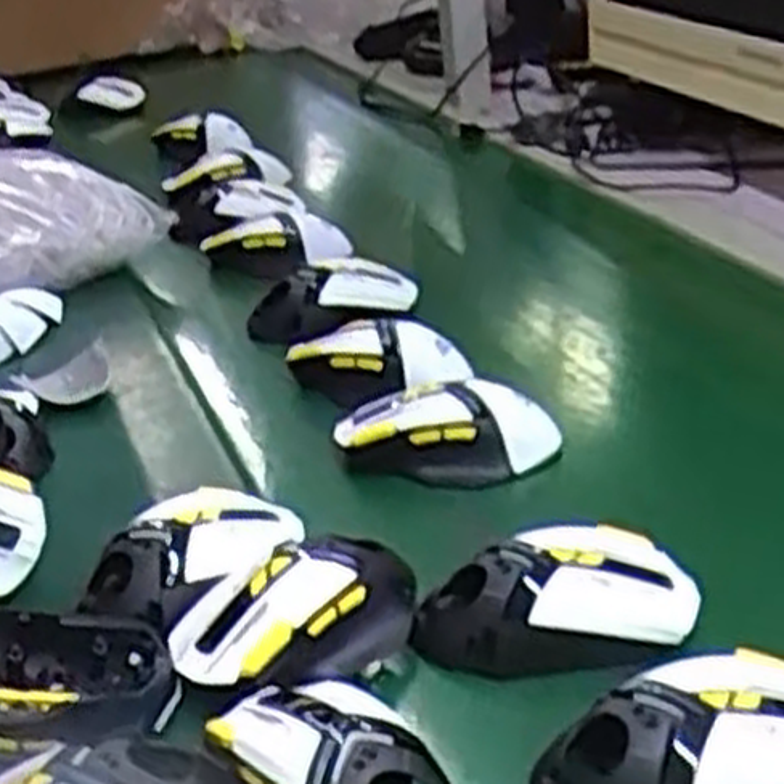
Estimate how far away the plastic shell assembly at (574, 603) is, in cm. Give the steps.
Opposite edges: (411, 630), (702, 597)
Physical size: about 12.7 cm
Apparent size = sqrt((702 - 411)^2 + (630 - 597)^2) = 293 px
Focal length: about 1280 px
Depth = focal length * physical size / apparent size = 1280 * 12.7 / 293 = 55.5 cm
